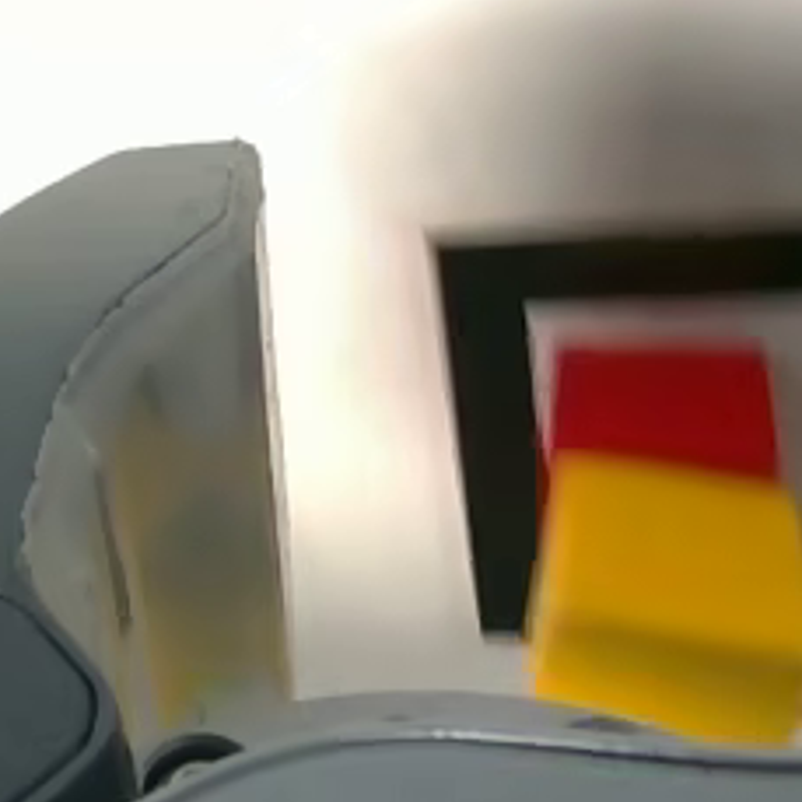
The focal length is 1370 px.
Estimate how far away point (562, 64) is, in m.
0.25
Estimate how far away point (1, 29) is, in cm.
27.0
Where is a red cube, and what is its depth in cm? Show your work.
Location: (667, 408)
Endpoints: (550, 395), (770, 413)
Size in the image = sqrt((770 - 550)**2 + (413 - 395)**2) = 221 px
Real size ~ 3.9 cm
Distance = focal length * real size / size in the image = 1370 * 3.9 / 221 = 24.2 cm
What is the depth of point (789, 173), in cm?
24.7
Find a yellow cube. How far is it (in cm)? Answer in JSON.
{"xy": [674, 590], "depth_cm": 21.5}
